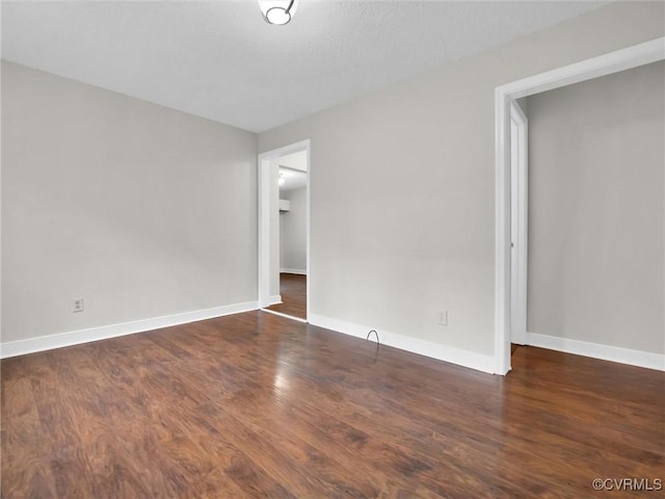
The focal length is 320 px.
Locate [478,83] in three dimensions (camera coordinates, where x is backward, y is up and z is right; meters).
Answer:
(-2.57, 1.33, 1.17)

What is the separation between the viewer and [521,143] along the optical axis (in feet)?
10.3

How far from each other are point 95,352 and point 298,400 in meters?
2.09

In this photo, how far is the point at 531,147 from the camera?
316 centimetres

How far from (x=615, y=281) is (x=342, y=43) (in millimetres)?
2992

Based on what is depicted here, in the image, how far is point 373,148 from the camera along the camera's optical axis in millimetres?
3270

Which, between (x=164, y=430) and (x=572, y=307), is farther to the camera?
(x=572, y=307)

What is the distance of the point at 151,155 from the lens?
361 centimetres

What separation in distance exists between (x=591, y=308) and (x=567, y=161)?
1.34m

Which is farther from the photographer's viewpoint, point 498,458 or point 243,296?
point 243,296

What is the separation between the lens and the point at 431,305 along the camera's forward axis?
284 centimetres

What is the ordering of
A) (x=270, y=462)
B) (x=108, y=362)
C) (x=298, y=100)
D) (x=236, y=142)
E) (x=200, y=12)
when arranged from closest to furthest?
1. (x=270, y=462)
2. (x=200, y=12)
3. (x=108, y=362)
4. (x=298, y=100)
5. (x=236, y=142)

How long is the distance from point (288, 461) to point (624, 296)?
2.97m

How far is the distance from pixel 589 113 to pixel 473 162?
4.23 feet

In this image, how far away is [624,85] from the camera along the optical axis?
2699 millimetres

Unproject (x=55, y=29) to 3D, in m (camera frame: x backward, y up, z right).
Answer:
(-2.31, 1.58, -1.99)

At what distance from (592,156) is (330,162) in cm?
247

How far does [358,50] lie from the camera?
101 inches

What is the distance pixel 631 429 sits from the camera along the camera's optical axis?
1.71 m

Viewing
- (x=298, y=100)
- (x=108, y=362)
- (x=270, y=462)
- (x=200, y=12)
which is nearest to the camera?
(x=270, y=462)

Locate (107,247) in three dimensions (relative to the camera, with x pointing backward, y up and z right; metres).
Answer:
(-3.31, 0.02, -2.32)

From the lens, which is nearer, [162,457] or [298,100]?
[162,457]

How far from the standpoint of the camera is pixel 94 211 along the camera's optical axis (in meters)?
3.22
